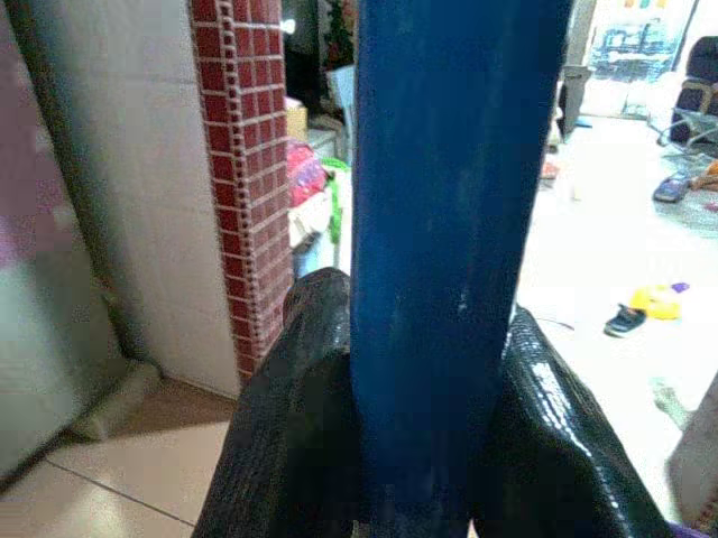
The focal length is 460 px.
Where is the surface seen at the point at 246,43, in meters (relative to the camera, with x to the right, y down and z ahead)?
(-0.187, -0.357, 0.749)

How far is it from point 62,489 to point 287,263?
24.70 inches

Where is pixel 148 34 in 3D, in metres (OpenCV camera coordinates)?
(-0.354, -0.380, 0.764)

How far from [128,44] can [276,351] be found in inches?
35.79

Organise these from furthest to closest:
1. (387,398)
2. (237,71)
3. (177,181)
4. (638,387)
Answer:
(638,387) → (177,181) → (237,71) → (387,398)

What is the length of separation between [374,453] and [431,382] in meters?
0.01

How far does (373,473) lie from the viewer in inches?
2.51

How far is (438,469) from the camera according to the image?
2.45 inches

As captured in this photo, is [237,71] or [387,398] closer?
[387,398]

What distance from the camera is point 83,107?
34.93 inches

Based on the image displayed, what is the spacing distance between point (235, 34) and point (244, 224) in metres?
0.32

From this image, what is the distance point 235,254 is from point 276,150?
0.22m

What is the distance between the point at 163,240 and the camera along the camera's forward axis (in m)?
0.96

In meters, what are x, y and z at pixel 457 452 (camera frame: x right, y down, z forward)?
(0.013, 0.026, 0.062)

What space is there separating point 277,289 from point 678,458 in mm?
894

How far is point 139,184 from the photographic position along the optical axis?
916mm

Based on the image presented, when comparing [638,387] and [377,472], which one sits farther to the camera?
[638,387]

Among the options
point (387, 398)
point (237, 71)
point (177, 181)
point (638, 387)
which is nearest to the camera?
point (387, 398)

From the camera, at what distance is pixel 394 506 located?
0.07 m

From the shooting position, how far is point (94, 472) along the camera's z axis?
926 mm

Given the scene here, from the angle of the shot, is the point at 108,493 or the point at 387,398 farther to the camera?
the point at 108,493

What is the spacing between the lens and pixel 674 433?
1.04 metres

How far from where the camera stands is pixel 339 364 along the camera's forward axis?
6.1 centimetres
